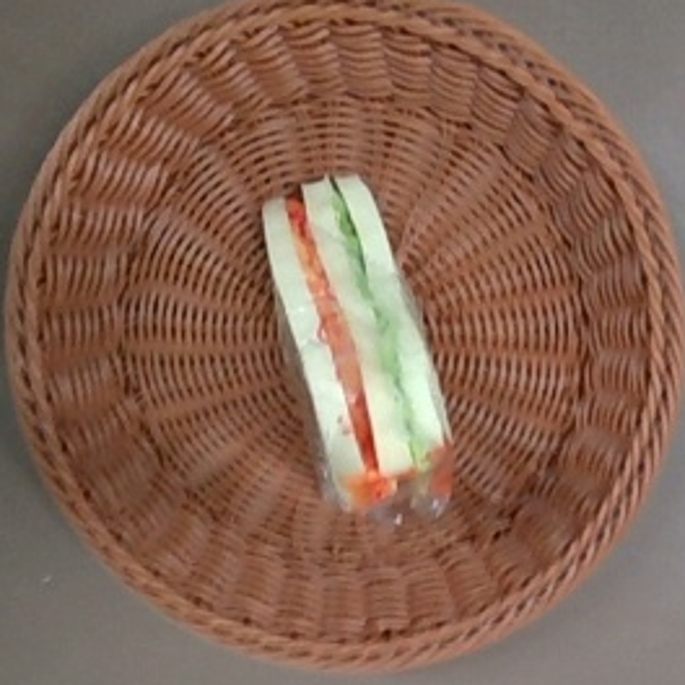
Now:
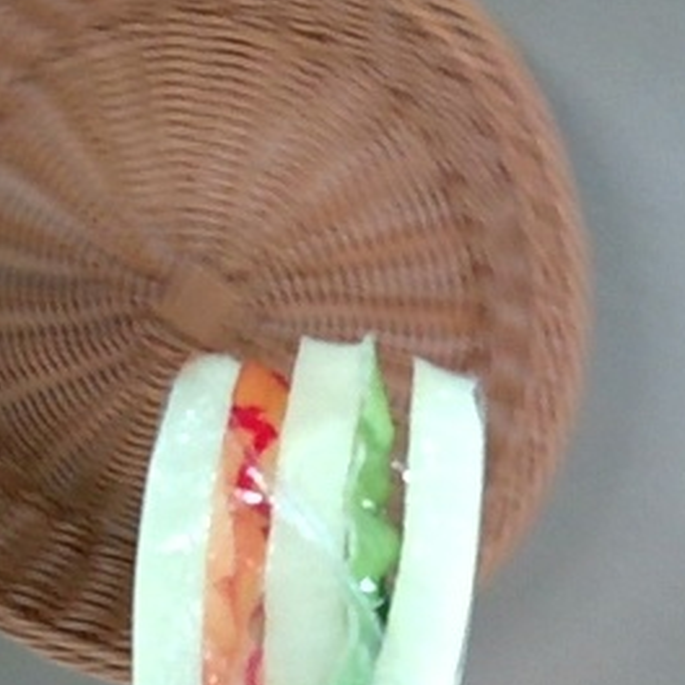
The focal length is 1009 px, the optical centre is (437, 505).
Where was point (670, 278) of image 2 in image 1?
out of view
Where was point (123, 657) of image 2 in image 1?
[276, 638]
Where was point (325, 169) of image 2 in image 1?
[460, 234]
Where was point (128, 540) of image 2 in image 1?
[265, 538]
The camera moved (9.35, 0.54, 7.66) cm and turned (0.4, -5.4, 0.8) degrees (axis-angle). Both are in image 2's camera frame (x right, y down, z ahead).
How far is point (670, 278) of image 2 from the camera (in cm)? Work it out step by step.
In image 1: out of view, so can't triangulate
Estimated depth ≈ 39.1 cm
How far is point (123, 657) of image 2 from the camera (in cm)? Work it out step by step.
In image 1: (276, 638)
Lens distortion: small
Corrected for the turn = (276, 638) rotated by (-0.4, 5.4, -0.8) degrees = (374, 645)
Disparity in x = 374 - 123 = 251 px
Pixels from centre = 374 - 437 = -63 px
Depth = (focal length · move right - pixels from centre · move ahead) / disparity = (1009 · 9.35 - (-63) · 7.66) / 251 = (9434.15 - (-482.58)) / 251 = 9916.73 / 251 = 39.5 cm
